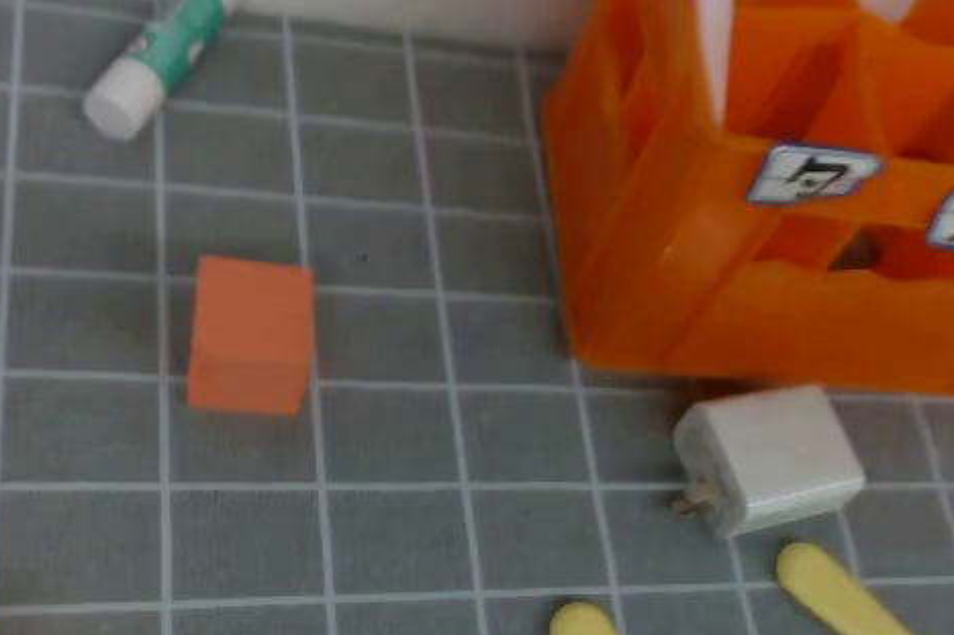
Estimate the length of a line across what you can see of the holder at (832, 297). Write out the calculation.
True size ≈ 14.6 cm
Edge pixels: (881, 19), (881, 391)
Size in pixels = 391 − 19 = 372 px
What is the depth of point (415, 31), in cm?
52.0
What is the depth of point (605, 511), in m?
0.439
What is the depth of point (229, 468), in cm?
40.2
